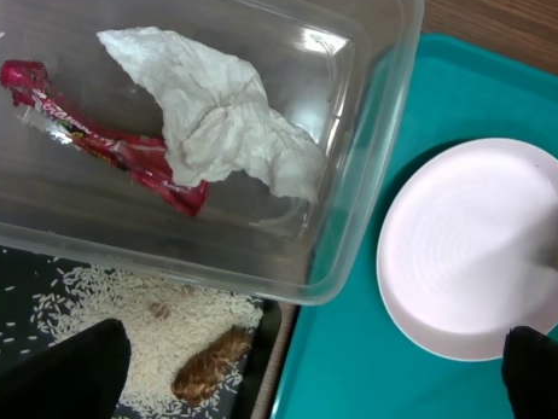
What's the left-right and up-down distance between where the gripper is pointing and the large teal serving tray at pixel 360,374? right by 1.5 inches and down by 8.5 inches
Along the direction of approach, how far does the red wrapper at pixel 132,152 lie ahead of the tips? approx. 6.7 inches
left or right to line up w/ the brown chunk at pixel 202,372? left
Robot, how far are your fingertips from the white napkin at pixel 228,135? approx. 7.8 inches
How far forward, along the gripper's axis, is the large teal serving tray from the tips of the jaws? approx. 6.8 inches
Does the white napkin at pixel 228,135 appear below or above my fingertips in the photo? above
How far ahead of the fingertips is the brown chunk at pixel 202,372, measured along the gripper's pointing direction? approx. 5.6 inches
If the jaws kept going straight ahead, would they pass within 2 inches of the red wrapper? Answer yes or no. no
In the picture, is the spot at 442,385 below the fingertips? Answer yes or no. yes
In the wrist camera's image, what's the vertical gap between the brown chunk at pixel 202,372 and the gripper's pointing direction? down by 7.1 inches
